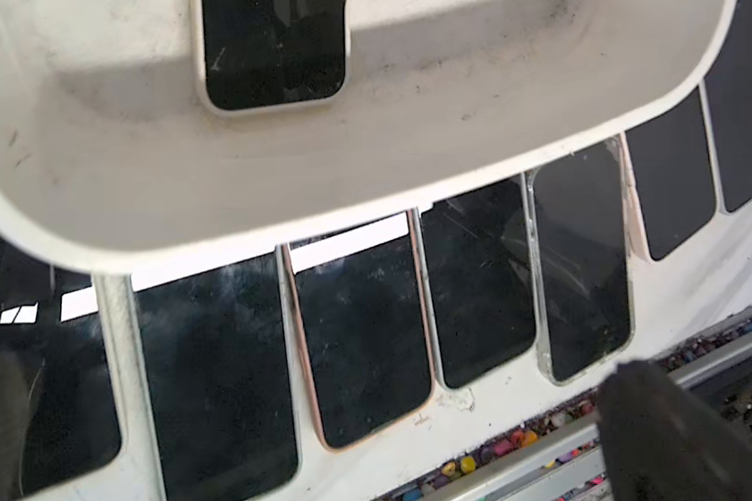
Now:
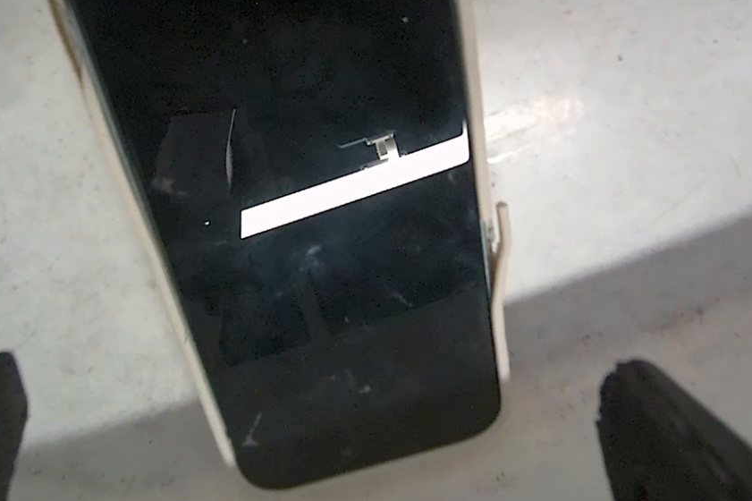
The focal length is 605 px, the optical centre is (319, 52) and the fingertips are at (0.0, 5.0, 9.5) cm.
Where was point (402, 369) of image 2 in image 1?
[301, 36]
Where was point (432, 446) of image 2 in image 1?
[309, 98]
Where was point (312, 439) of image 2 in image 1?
[248, 74]
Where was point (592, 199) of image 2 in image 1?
out of view
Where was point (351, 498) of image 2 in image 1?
[260, 126]
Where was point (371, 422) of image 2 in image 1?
[279, 70]
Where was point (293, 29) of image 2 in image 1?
out of view
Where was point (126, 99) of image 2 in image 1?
out of view
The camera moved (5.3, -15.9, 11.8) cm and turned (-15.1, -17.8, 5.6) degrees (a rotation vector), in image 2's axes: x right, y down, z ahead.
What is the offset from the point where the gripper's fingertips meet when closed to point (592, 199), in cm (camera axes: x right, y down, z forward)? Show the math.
Match in image 1: out of view, so can't triangulate
Depth by eye ≈ 15.3 cm
Right of the camera ≈ 6.9 cm
Down from the camera ≈ 3.5 cm
From the fingertips = (right, down, depth) − fingertips = (6.9, 3.5, 15.3) − (0.0, 5.0, 9.5) = (6.9, -1.5, 5.8) cm
Between the fingers? no
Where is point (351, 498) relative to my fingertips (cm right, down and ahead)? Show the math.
Match in image 1: (260, 126)
Lens distortion: small
Without the rotation = (260, 126) rotated by (15.1, 17.8, -5.6) degrees = (451, -40)
Parallax in y = -40 − 498 = -538 px
Pixels from centre = -40 − 52 = -92 px
Depth = (focal length × move down − pixels from centre × move ahead) / parallax = (605 × (-15.9) − (-92) × 11.8) / (-538) = (-9619.5 − (-1085.6)) / (-538) = -8533.9 / (-538) = 15.9 cm
Right of the camera ≈ 0.9 cm
Down from the camera ≈ 11.0 cm
From the fingertips = (right, down, depth) − fingertips = (0.9, 11.0, 15.9) − (0.0, 5.0, 9.5) = (0.9, 6.0, 6.4) cm
Between the fingers? no
